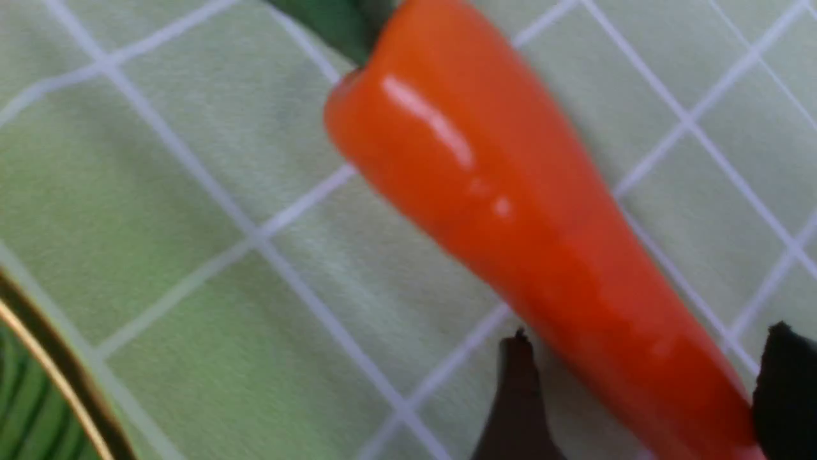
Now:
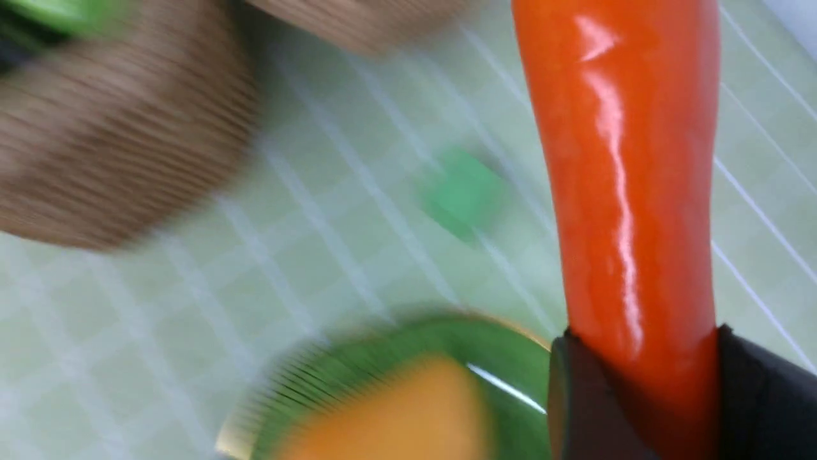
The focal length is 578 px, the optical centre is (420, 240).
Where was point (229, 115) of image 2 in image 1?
out of view
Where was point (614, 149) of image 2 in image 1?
moved
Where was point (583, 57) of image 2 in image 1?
moved
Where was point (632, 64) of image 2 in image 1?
moved
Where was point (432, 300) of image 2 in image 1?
out of view
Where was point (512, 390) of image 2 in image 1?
out of view
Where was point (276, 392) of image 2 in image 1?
out of view
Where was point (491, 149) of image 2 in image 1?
out of view
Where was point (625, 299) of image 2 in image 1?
moved
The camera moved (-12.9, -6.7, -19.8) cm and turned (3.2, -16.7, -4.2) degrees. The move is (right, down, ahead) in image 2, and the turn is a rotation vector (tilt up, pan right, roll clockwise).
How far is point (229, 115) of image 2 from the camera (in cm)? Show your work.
Same point in image 1: out of view, so can't triangulate
Depth ≈ 32.5 cm
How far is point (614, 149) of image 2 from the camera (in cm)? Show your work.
Same point in image 1: it moved, so can't triangulate
Depth ≈ 9.3 cm
